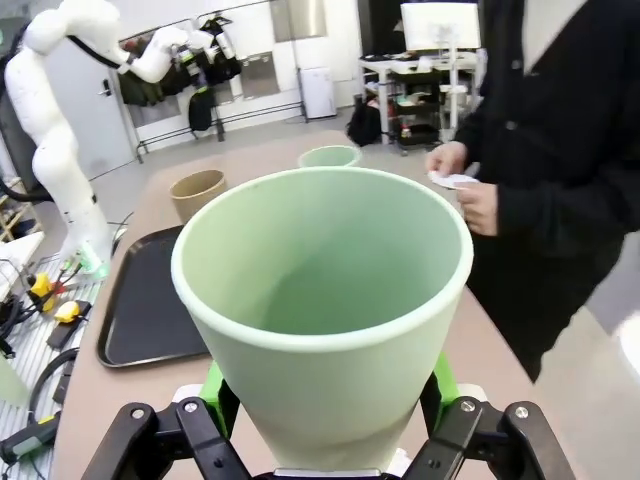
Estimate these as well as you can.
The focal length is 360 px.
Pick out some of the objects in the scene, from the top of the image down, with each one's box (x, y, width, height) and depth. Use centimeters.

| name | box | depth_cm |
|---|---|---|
| black jacket | [456, 0, 184, 257] | 45.0 |
| white computer monitor | [401, 2, 80, 49] | 249.3 |
| white desk | [359, 53, 118, 92] | 285.0 |
| white cabinet | [301, 67, 36, 52] | 380.3 |
| black tray | [390, 70, 53, 15] | 268.4 |
| black backpack | [347, 103, 35, 44] | 311.1 |
| black tray | [395, 103, 46, 13] | 278.5 |
| black tray | [396, 124, 44, 22] | 296.7 |
| brown cup | [170, 170, 57, 54] | 52.5 |
| black tray | [97, 226, 111, 142] | 50.8 |
| white desk | [0, 232, 45, 69] | 93.6 |

